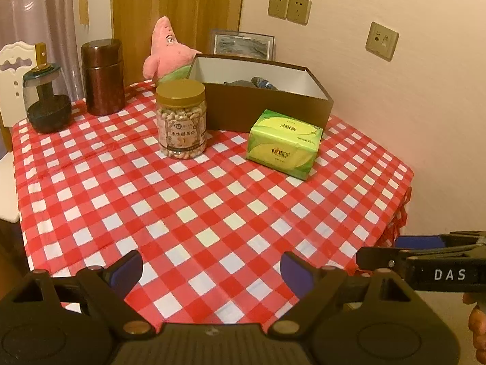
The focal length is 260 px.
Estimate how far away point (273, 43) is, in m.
0.75
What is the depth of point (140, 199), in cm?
42.3
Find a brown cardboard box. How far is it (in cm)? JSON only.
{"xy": [273, 108], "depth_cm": 53.6}
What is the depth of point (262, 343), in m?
0.05
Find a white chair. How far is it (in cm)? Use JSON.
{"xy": [9, 75], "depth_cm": 74.7}
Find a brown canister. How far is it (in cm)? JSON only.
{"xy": [102, 77], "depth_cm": 54.7}
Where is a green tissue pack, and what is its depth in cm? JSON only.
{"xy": [285, 144], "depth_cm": 44.7}
